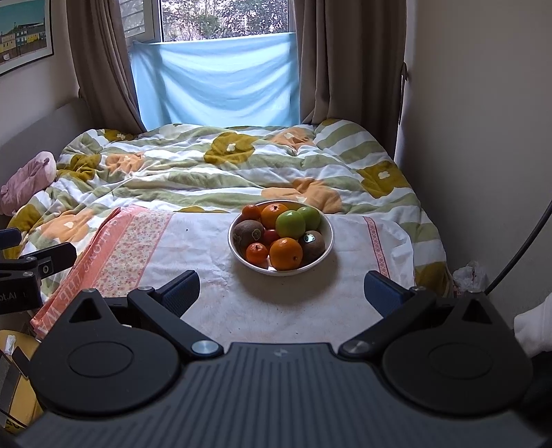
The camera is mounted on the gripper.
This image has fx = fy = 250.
Q: Say the depth of the spot at column 277, row 37. A rough figure will do.
A: Approx. 1.3 m
Q: i need the depth for the spot at column 485, row 135
A rough figure will do.
A: Approx. 0.7 m
Q: Is the separation between the spot at column 214, row 44 and the camera under 1 m? (Y/N)
A: N
Q: What's the distance from my viewpoint to the spot at column 422, row 176? A rough figure will do.
A: Approx. 1.2 m
